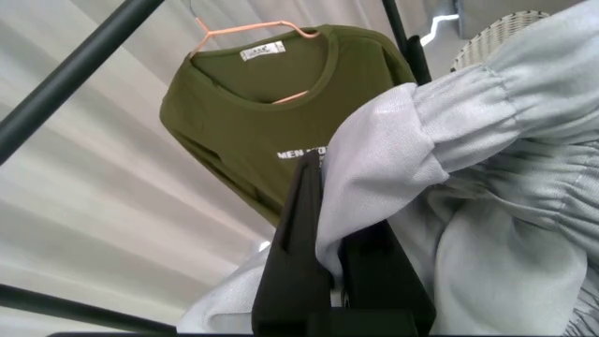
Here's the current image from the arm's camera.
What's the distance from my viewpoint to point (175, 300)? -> Approx. 48.5 inches
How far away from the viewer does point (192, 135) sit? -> Approx. 21.3 inches
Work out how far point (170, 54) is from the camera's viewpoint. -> Approx. 37.4 inches
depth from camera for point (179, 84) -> Approx. 18.6 inches
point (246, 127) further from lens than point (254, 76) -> Yes
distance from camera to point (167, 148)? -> Approx. 41.4 inches
